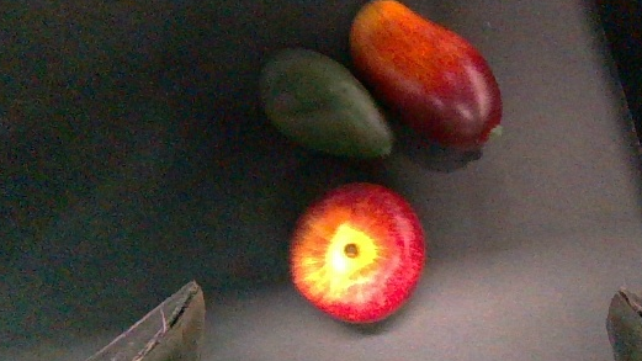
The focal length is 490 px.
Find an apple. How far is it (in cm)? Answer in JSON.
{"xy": [355, 250], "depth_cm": 25.4}
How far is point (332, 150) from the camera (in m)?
0.311
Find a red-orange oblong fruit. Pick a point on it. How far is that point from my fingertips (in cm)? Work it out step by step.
Where the fingertips would meet: at (403, 304), depth ≈ 10.0 cm
Red-orange oblong fruit: at (426, 69), depth ≈ 29.8 cm
Forward = object depth - fingertip depth = 29.8 - 10.0 = 19.8 cm
Right of the fingertips ≈ 3.0 cm
Down from the fingertips ≈ -9.8 cm
Straight-line distance = sqrt(forward^2 + right^2 + down^2) = sqrt(19.8^2 + 3.0^2 + (-9.8)^2) = 22.3 cm
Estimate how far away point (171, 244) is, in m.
0.332
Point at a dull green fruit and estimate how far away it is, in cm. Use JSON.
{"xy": [325, 106], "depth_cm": 30.1}
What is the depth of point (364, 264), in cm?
25.3
